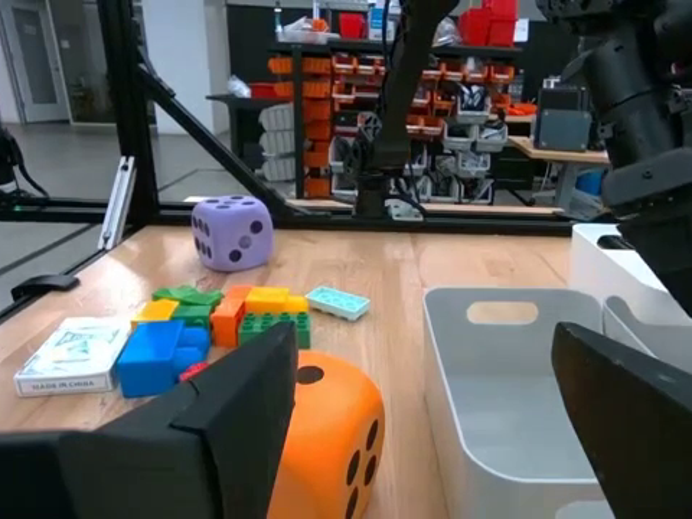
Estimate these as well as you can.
From the fingertips, how far forward (along the gripper axis) is the yellow block near (264, 302) in cm? Answer in JSON.
Answer:
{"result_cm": 30.2}
lateral/vertical alignment correction for the orange die near (332, 449)
Report lengths in cm. Answer in JSON. Use signs: + is right and up.
Answer:
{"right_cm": -3.5, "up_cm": -10.2}
Estimate how much forward motion is left before the fingertips draw level with the orange die near (332, 449). Report lengths in cm. Answer in JSON.
Answer:
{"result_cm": 7.7}
how far do the fingers have to go forward to get to the green block near (185, 294)
Report lengths in cm. Answer in JSON.
Answer:
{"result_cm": 30.9}
How far ahead of the fingertips, along the gripper's axis, is the orange block near (227, 317) in cm? Answer in JSON.
Answer:
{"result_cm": 27.0}
